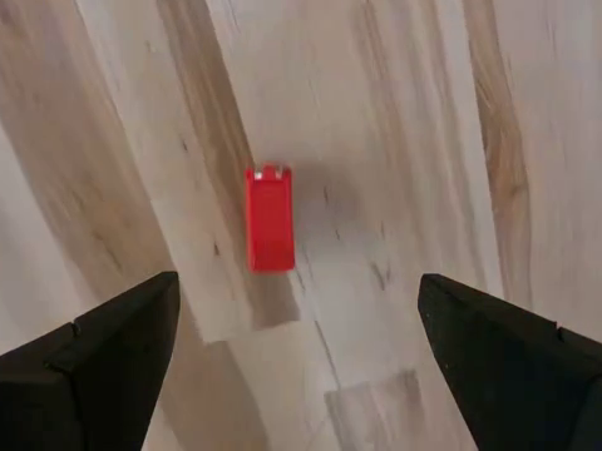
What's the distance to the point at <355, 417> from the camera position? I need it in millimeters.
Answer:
195 mm
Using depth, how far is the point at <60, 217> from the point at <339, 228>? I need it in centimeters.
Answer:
11.3 cm
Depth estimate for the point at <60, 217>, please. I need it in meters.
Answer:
0.156 m
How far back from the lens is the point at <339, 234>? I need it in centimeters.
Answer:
17.0 cm
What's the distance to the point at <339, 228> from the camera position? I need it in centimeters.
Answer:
17.0 cm
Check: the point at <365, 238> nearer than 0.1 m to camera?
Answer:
no
